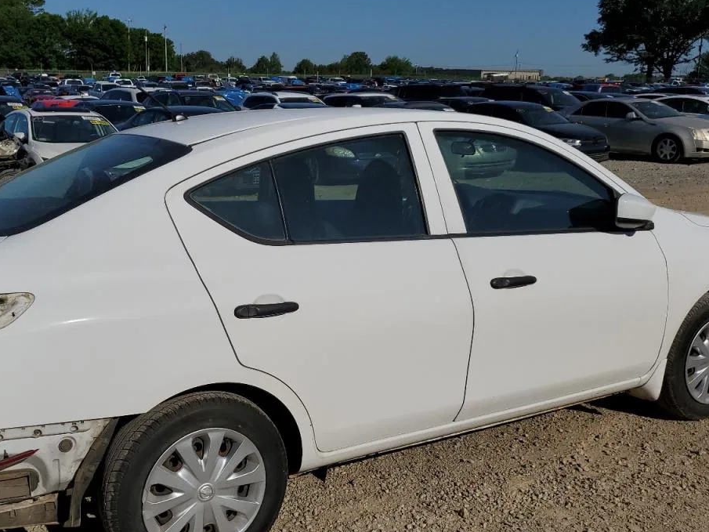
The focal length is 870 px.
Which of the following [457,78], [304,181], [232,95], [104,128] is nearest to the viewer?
[304,181]

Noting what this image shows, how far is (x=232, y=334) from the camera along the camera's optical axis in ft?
10.2

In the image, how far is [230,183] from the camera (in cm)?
329

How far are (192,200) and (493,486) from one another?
2.01 m

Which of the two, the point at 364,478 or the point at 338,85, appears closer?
the point at 364,478

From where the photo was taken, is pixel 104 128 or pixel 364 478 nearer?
pixel 364 478

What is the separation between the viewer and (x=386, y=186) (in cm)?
373

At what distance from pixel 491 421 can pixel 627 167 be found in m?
16.7

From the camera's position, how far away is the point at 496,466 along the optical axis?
431cm

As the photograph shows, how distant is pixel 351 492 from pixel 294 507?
296 millimetres

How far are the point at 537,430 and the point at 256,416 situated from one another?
2.07 meters

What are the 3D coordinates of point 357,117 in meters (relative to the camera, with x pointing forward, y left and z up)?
(3.77, -0.01, 0.64)

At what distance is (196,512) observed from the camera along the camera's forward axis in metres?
3.16

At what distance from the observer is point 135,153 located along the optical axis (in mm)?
3482

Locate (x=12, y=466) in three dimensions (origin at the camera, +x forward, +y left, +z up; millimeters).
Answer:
(2795, 1132, -664)

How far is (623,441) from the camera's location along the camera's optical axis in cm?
462

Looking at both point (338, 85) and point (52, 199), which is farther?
point (338, 85)

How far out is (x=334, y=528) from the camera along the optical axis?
370 cm

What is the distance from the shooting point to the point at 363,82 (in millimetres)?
65292

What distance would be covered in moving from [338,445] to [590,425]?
1.90 meters

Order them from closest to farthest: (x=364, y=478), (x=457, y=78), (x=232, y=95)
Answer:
(x=364, y=478) → (x=232, y=95) → (x=457, y=78)

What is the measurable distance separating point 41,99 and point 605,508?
32802 mm

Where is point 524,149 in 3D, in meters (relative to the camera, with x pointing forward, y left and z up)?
(4.16, -0.80, 0.55)
